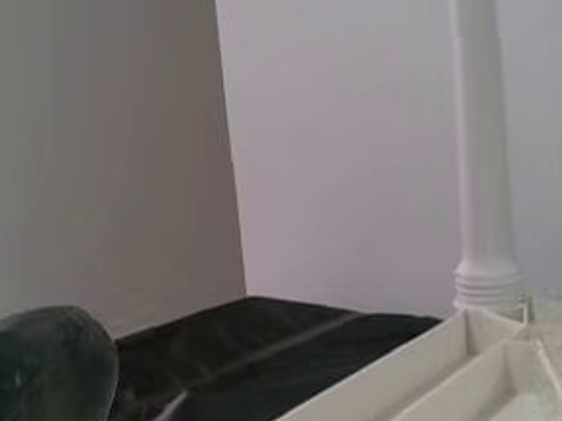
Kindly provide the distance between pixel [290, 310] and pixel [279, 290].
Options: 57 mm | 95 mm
57 mm
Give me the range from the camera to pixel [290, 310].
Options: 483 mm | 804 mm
804 mm
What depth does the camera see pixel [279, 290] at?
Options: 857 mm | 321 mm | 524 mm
857 mm
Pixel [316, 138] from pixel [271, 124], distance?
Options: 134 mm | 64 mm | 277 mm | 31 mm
64 mm
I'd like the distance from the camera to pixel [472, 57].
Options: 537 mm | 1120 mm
537 mm
